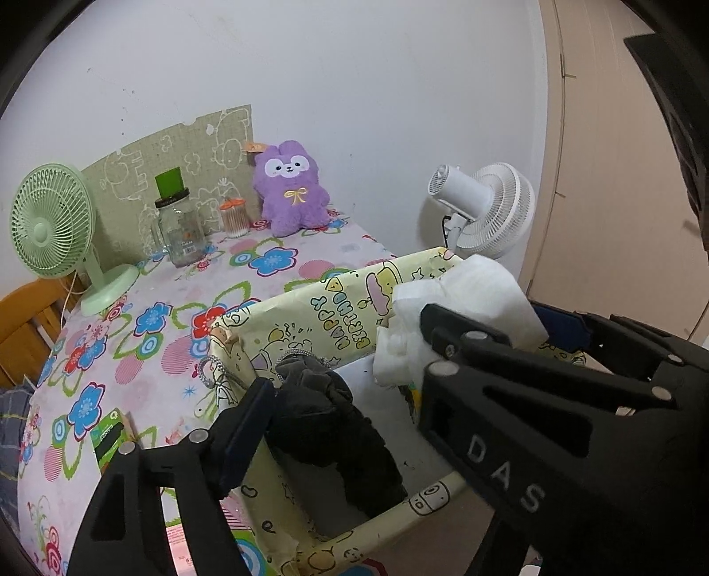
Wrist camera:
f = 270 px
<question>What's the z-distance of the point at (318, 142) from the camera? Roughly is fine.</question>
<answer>54 centimeters</answer>
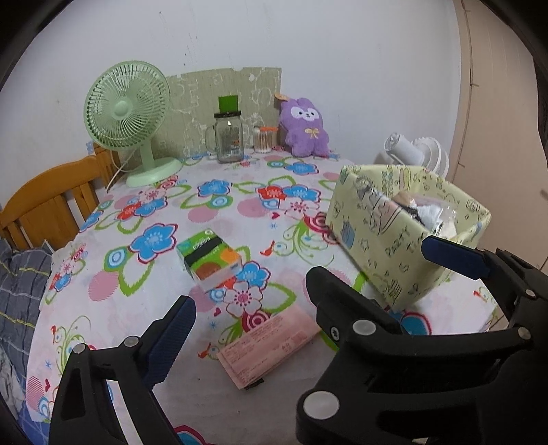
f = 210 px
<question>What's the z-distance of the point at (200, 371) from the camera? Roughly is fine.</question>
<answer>15 centimeters</answer>
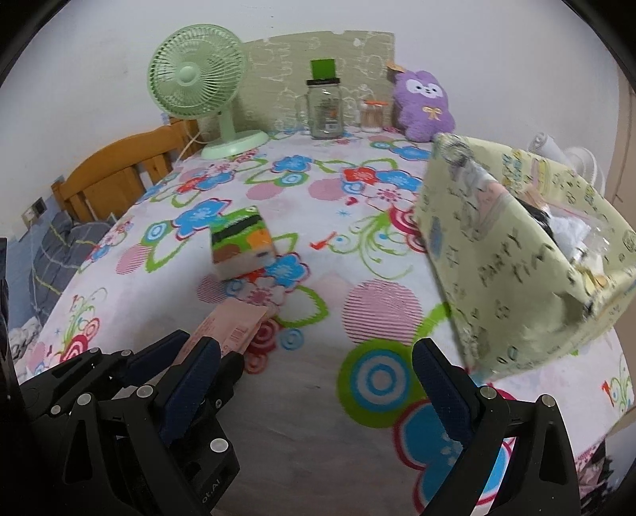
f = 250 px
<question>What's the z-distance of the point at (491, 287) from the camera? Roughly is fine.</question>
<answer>10 centimeters</answer>
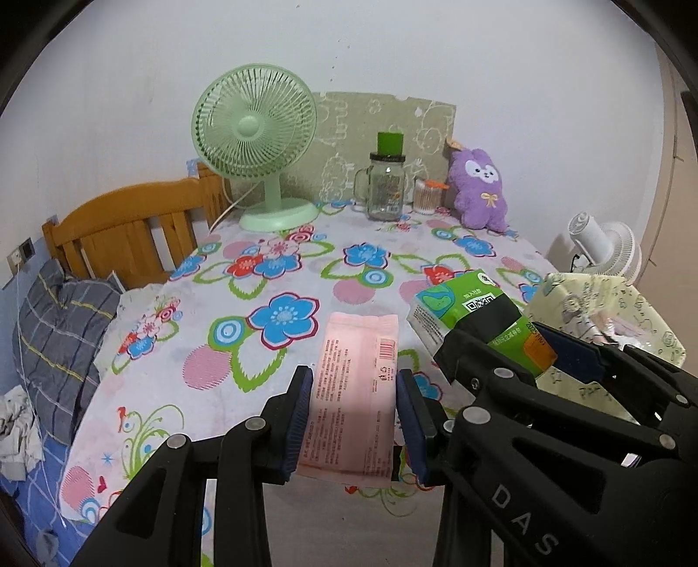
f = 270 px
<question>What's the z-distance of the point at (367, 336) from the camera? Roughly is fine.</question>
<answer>13 centimeters</answer>
